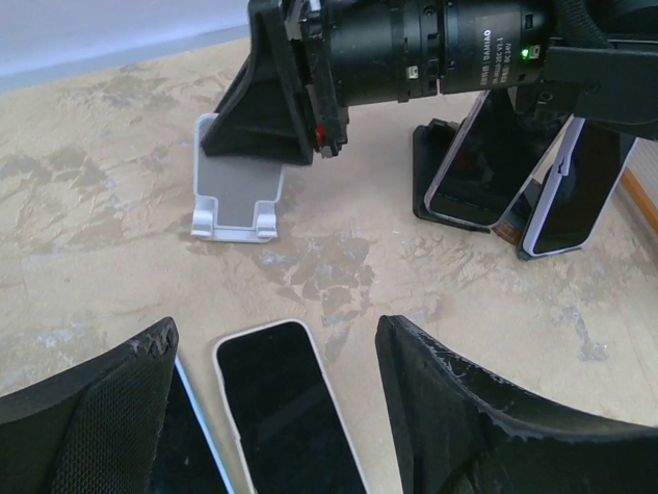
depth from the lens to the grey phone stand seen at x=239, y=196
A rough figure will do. roughly 33 centimetres
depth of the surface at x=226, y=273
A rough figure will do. roughly 35 centimetres
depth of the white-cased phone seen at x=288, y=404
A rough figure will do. roughly 30 centimetres
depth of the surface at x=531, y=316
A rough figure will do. roughly 42 centimetres
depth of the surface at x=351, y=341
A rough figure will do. roughly 36 centimetres
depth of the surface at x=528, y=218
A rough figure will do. roughly 45 centimetres
